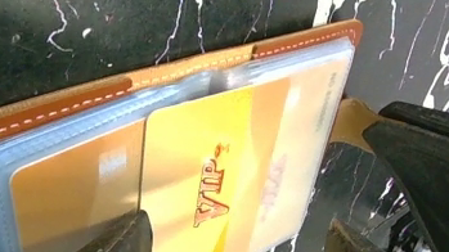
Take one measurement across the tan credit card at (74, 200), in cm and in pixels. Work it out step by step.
Physical size ≈ 3.4 cm
Opposite edges: (17, 224), (140, 174)
Size in pixels = √((140 - 17)² + (224 - 174)²) = 133 px
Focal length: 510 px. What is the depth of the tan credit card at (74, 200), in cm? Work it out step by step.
Depth = focal length × physical size / size in pixels = 510 × 3.4 / 133 = 13.0 cm
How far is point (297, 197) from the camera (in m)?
0.214
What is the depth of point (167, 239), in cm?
16.1
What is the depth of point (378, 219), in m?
0.374
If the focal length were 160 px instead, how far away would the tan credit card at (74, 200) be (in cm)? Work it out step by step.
Depth = focal length × physical size / size in pixels = 160 × 3.4 / 133 = 4.1 cm
